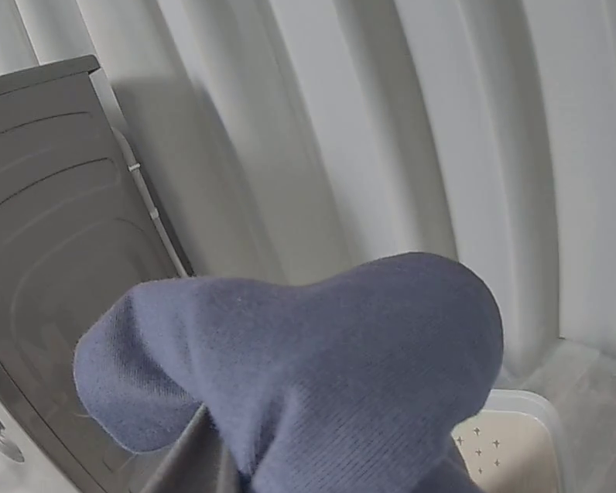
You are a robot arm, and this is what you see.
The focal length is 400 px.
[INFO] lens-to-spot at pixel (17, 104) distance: 45.0 cm
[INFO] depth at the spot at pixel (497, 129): 57.0 cm
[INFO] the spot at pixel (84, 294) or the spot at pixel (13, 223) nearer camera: The spot at pixel (13, 223)
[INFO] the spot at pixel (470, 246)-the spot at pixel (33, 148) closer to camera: The spot at pixel (33, 148)
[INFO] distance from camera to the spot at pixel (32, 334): 46.1 cm
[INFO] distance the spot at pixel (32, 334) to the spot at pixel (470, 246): 73.0 cm
